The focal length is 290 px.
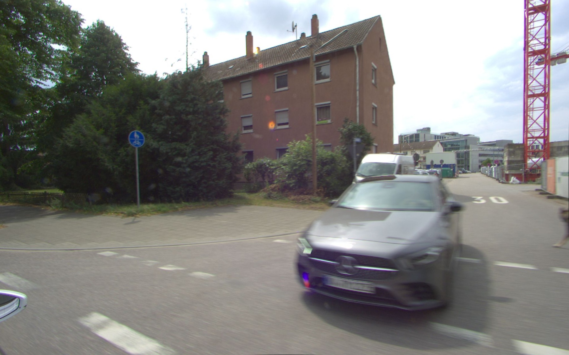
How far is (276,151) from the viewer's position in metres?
22.6

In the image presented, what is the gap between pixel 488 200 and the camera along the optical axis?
15.1 meters

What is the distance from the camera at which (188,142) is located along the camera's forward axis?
13.7 metres

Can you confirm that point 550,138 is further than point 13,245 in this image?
Yes

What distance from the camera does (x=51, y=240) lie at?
7.35m

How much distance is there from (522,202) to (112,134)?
761 inches

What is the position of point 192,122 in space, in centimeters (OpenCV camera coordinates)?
(-428, -268, 1351)

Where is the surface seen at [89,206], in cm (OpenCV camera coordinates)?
(-831, 99, 1237)

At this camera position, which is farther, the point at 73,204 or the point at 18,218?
the point at 73,204

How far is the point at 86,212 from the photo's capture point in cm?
1185

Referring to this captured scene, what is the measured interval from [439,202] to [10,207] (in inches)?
770

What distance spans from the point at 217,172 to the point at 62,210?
700 cm

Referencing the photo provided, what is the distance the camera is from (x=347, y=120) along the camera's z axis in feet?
57.3

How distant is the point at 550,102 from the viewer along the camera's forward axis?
1223 inches

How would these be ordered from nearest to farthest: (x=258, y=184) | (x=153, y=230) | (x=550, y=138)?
(x=153, y=230), (x=258, y=184), (x=550, y=138)

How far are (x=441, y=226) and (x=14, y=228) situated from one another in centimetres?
1151

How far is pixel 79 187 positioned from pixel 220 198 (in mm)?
7498

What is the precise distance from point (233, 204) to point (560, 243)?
454 inches

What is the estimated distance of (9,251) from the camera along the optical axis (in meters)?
6.53

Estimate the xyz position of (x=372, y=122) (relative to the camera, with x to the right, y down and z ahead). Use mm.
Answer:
(6120, -4105, 20404)

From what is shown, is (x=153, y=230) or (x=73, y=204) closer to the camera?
(x=153, y=230)

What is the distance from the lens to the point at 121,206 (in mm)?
12571

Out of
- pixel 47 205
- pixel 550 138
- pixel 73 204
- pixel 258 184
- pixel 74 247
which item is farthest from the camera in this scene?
pixel 550 138
